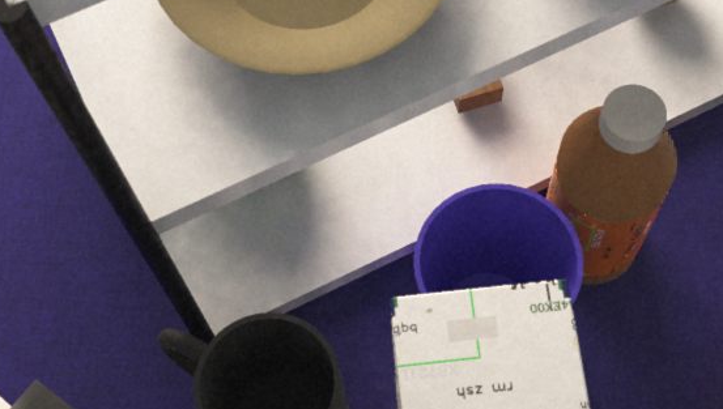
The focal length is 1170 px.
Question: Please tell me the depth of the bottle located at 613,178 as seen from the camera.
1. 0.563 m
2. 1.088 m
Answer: 1

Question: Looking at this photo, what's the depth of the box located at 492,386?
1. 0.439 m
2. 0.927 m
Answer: 1

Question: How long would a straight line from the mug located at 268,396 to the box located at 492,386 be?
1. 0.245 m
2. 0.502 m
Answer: 1

